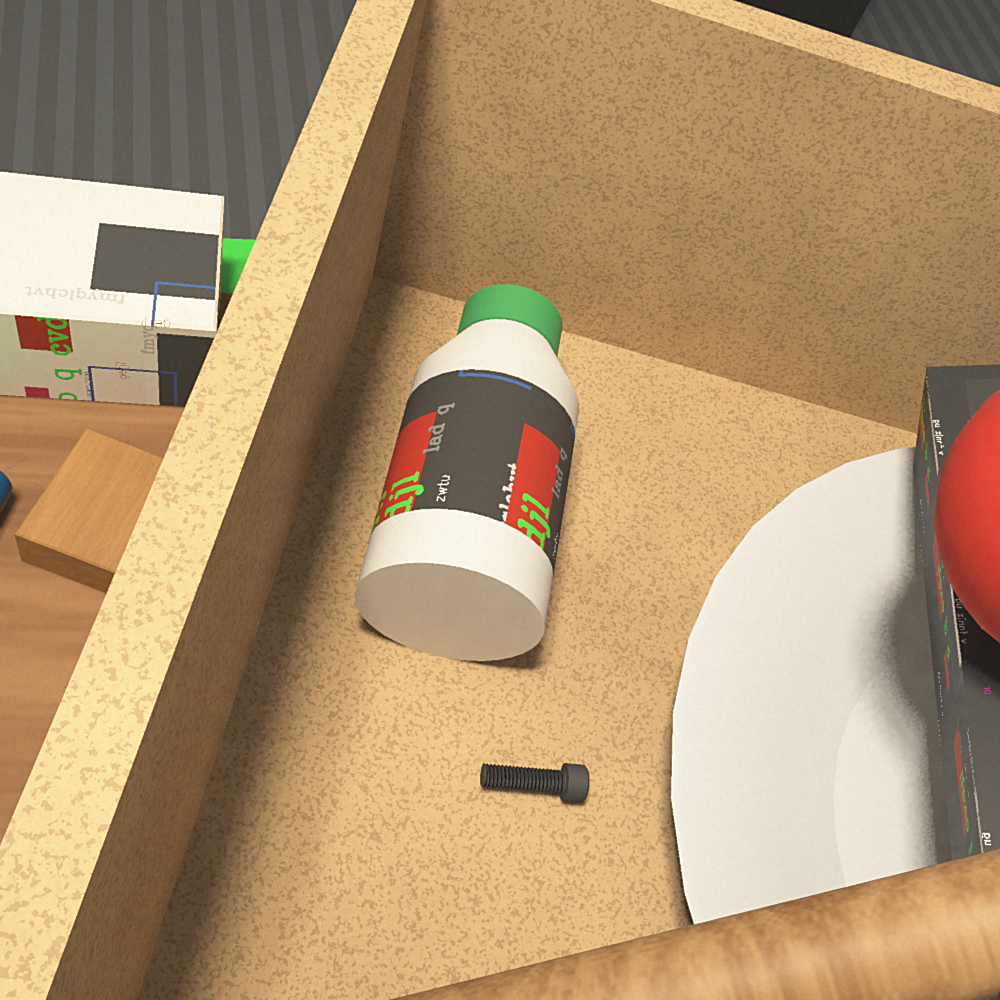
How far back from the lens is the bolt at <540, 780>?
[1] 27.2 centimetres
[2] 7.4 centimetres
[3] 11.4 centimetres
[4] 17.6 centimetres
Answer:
1
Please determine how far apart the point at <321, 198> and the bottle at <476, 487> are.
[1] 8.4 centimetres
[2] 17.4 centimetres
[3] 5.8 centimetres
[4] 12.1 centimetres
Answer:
1
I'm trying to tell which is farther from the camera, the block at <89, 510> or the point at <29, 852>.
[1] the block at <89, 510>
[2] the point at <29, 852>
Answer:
1
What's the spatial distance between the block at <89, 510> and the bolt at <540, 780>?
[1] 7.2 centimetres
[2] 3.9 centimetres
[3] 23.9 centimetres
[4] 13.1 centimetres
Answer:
4
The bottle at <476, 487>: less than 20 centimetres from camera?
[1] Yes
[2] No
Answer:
2
